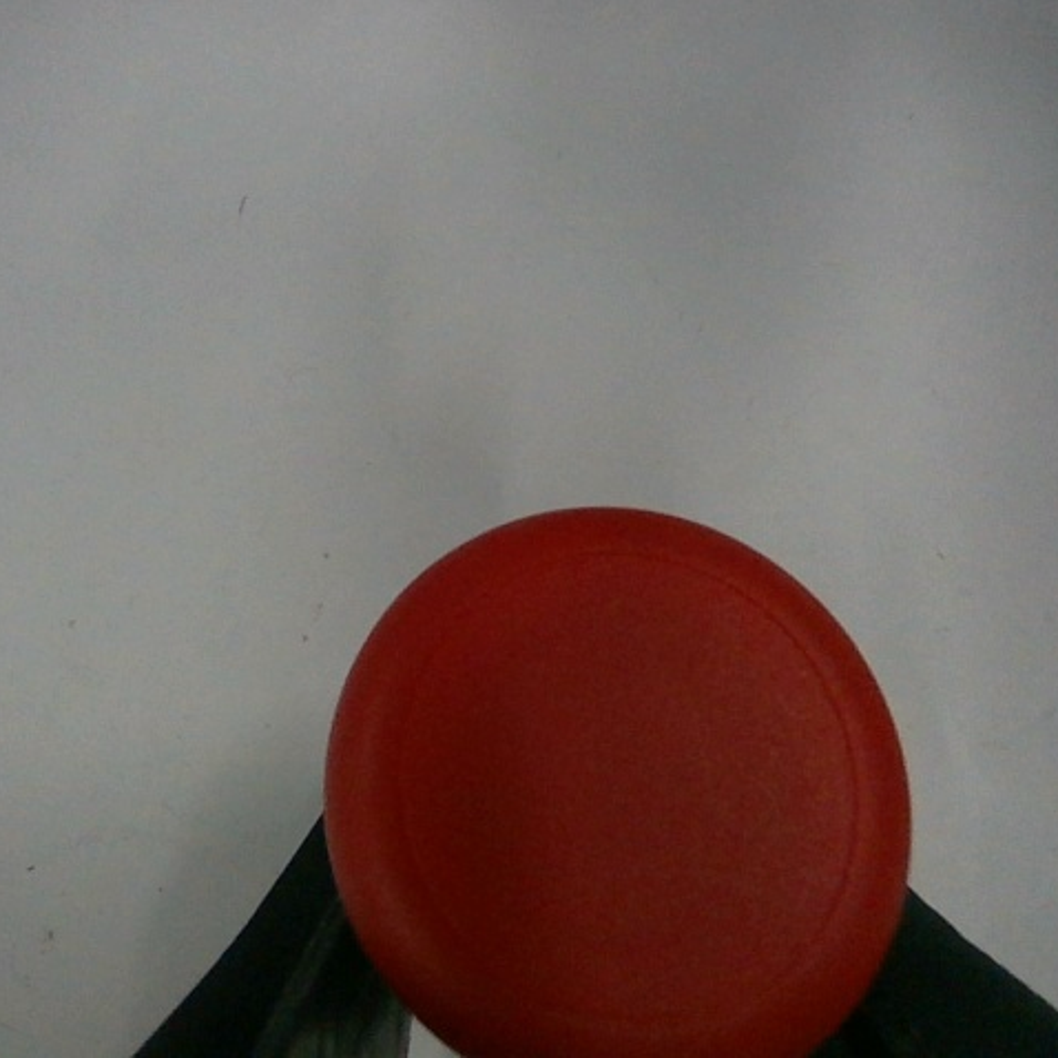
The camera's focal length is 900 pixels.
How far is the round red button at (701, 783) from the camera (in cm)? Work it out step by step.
Real size ~ 4.0 cm
Endpoints: (326, 783), (906, 783)
Size in the image = 906 - 326 = 580 px
Depth = focal length * real size / size in the image = 900 * 4.0 / 580 = 6.2 cm
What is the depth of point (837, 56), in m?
0.191
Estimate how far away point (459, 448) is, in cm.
15.4
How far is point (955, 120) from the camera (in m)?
0.184
